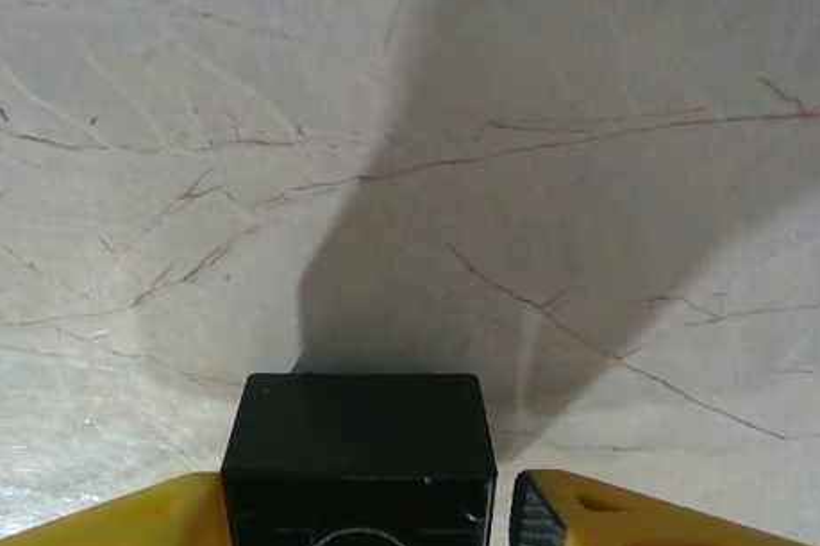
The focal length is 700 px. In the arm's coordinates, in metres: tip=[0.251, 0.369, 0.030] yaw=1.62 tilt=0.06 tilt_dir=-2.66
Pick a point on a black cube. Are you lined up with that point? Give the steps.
Black cube: at (359, 527)
Where the gripper would land: (372, 509)
Offset right in the image ≈ -0.002 m
Offset up in the image ≈ 0.006 m (measured parallel to the ground, though from here the point appears below the landing spot)
Image right, in the arm's axes = (cos(yaw), sin(yaw)) = (cos(1.62), sin(1.62)) = (-0.049, 0.999)
Image up, in the arm's axes = (-sin(yaw), cos(yaw)) = (-0.999, -0.049)
Move = offset right × image right + offset up × image up = -0.002 × (-0.049, 0.999) + 0.006 × (-0.999, -0.049) = (-0.006, -0.002) m
New position = tip + move = (0.251, 0.369) + (-0.006, -0.002) = (0.245, 0.367) m
Distance to move = √((-0.006)² + (-0.002)²) = 0.006 m
Lined up (within 0.02 m)? 0.006 < 0.02, so yes
